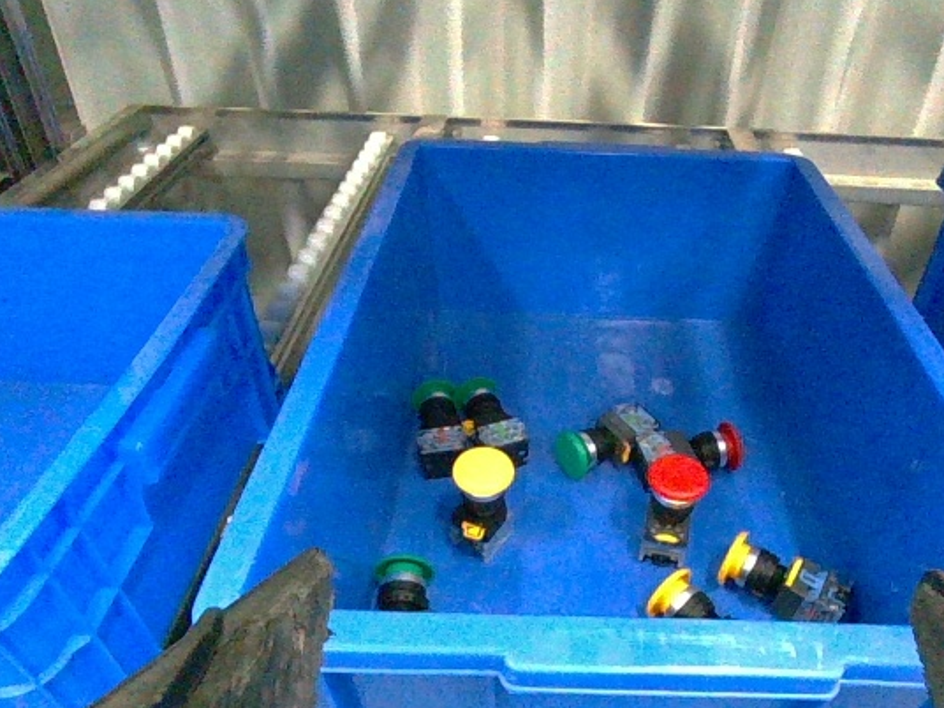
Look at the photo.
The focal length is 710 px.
Prompt: What's the straight-line gap from fingertip to the red button?
Response: Looks like 34.7 cm.

